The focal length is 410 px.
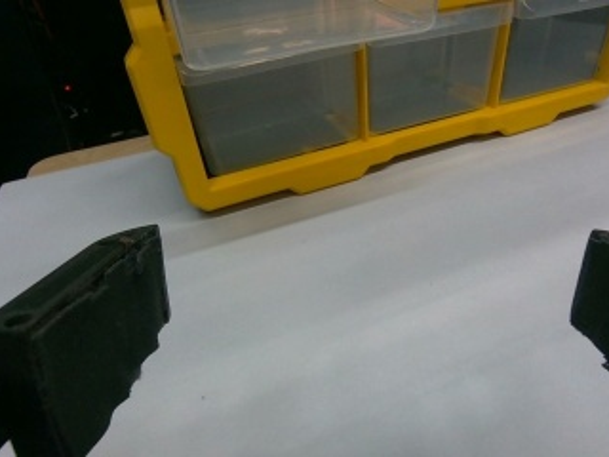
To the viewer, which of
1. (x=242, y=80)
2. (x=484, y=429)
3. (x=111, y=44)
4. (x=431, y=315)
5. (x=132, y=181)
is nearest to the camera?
(x=484, y=429)

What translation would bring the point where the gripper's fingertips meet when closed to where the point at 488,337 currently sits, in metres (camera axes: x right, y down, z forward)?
(0.068, 0.043, 0.074)

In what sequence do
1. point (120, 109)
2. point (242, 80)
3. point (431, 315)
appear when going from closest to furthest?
point (431, 315) → point (242, 80) → point (120, 109)

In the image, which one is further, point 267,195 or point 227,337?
point 267,195

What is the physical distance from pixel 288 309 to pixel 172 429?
0.076 metres

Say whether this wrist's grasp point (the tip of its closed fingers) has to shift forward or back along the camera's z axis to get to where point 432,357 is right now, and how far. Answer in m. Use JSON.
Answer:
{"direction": "forward", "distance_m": 0.070}

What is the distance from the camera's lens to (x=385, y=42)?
27.1 centimetres

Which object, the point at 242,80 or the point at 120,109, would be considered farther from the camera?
the point at 120,109

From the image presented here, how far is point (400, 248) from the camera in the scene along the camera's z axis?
24.5 cm

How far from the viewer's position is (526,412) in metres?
0.157

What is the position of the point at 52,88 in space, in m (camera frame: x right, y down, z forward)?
(-0.747, -0.416, 1.271)

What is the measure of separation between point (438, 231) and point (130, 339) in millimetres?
211

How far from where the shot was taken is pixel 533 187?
0.279m

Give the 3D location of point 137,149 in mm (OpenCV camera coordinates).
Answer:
(-173, -82, 442)

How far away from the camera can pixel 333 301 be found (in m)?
0.217

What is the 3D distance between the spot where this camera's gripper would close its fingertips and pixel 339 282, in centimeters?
11.8

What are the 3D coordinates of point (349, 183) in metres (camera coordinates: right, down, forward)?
(0.034, -0.034, 0.312)

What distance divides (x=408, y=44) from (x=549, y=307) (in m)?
0.192

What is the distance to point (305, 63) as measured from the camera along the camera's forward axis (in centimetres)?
26.4

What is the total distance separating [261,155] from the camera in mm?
290

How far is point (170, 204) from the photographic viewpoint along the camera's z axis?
1.036 ft

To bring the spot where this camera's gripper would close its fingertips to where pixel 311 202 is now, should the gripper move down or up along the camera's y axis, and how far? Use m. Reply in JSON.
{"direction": "up", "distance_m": 0.026}

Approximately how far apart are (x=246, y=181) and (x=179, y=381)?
13.9cm

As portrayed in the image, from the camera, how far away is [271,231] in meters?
0.274

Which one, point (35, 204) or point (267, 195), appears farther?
point (35, 204)

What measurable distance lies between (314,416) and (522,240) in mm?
158

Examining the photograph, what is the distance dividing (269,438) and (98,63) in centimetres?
172.6
